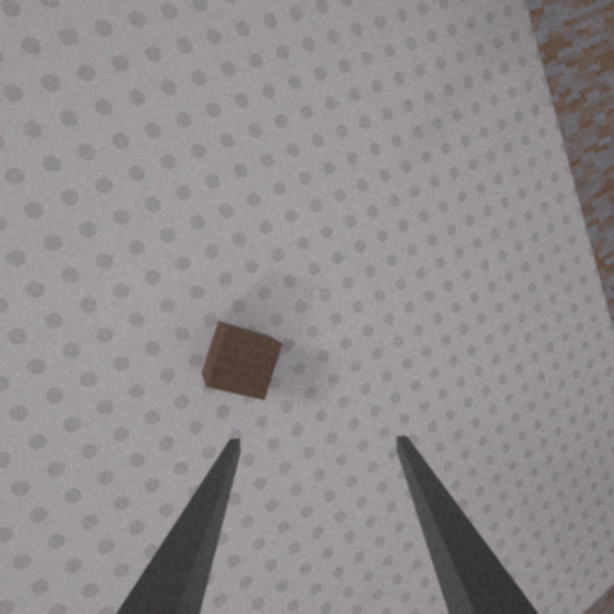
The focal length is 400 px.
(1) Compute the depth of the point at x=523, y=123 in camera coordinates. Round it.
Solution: Roughly 29 cm.
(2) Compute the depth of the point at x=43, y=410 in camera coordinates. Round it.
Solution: Roughly 20 cm.
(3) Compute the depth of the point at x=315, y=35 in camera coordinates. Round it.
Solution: Roughly 24 cm.
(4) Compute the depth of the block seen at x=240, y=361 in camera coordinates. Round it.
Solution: Roughly 20 cm.
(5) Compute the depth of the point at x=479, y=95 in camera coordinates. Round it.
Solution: Roughly 28 cm.
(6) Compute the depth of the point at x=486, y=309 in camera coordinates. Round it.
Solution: Roughly 29 cm.
